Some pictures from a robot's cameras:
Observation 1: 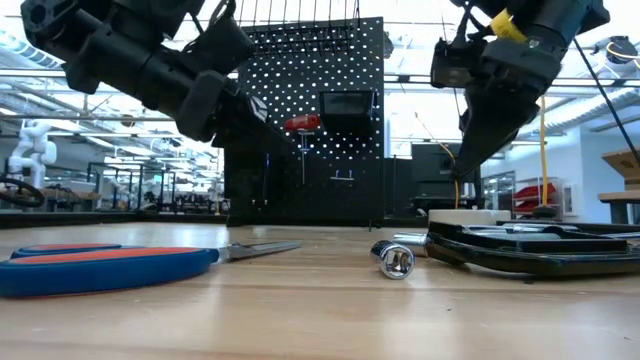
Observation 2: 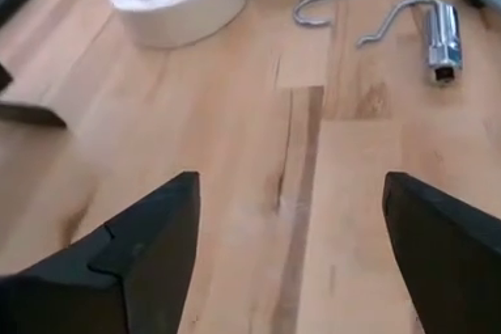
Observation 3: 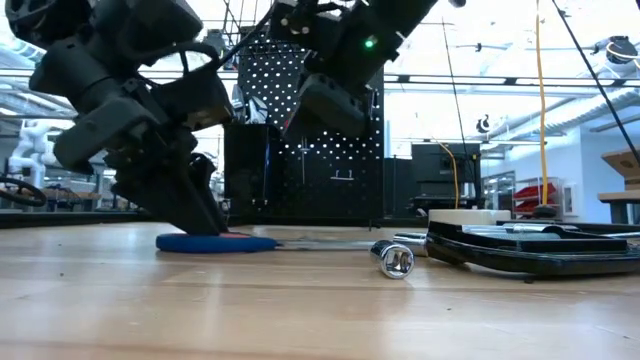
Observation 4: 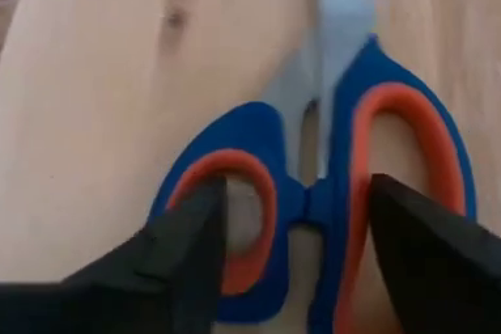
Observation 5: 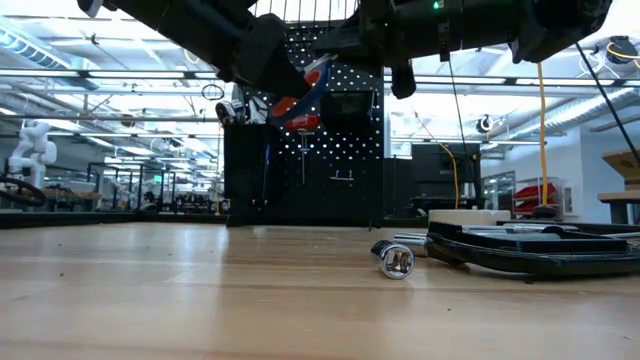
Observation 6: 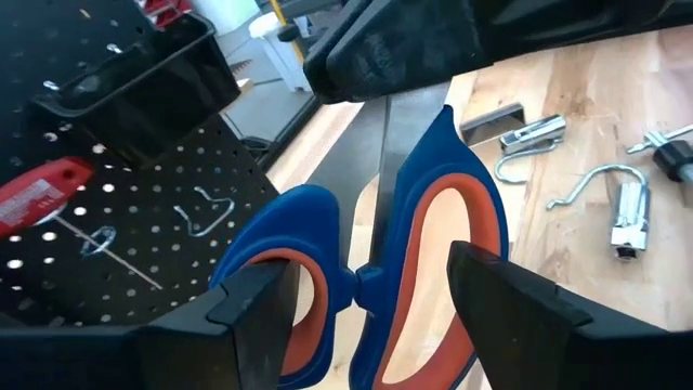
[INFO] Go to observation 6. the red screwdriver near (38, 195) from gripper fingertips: 22.4 centimetres
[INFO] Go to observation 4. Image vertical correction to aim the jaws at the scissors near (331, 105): up
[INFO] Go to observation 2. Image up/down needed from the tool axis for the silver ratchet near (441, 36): up
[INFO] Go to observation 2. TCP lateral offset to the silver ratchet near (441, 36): right: 9.7 centimetres
